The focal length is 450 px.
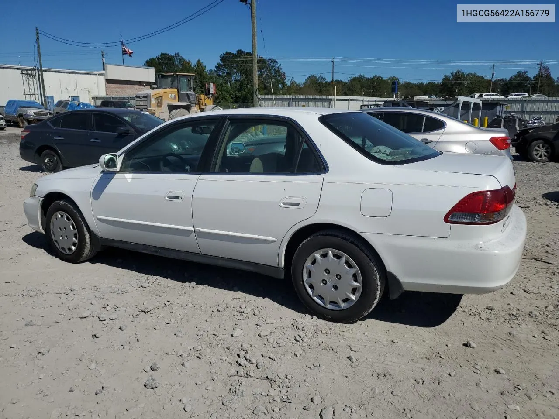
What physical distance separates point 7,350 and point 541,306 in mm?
4119

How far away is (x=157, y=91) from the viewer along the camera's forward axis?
25.4 m

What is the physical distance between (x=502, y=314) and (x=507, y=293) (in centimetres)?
42

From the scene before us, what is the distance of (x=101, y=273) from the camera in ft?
15.2

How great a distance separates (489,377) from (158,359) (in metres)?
2.16

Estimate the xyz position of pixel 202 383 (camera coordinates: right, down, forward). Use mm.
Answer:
(-484, 1096, 2820)

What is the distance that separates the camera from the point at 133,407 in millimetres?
2615

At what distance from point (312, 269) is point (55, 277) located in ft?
8.98

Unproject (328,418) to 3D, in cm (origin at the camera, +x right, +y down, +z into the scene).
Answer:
(27, 116, 250)

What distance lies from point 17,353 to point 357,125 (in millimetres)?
3081

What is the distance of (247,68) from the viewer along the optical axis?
67188mm

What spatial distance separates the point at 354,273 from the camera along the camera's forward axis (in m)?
3.27

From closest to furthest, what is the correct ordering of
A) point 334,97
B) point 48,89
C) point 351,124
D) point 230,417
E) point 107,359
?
point 230,417 < point 107,359 < point 351,124 < point 334,97 < point 48,89

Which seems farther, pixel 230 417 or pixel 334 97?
pixel 334 97

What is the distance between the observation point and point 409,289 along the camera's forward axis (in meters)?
3.20

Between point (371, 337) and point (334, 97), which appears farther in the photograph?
point (334, 97)

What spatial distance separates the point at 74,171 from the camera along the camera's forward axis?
479 centimetres

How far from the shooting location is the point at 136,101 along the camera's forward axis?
2634 cm

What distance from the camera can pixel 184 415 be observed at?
2551 mm

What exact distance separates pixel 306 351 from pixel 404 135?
2136 millimetres

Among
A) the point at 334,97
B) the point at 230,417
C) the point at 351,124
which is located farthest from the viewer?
the point at 334,97

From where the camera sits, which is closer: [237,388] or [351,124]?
[237,388]

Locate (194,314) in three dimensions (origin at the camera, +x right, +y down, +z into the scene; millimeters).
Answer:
(-705, 871, 3707)
